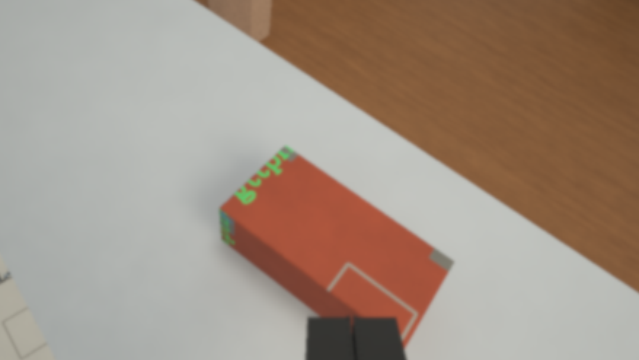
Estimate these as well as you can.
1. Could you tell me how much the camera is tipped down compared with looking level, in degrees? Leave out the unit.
56
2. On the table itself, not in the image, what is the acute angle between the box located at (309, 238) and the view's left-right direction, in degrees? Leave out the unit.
36
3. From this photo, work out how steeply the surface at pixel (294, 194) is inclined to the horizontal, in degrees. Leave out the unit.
0
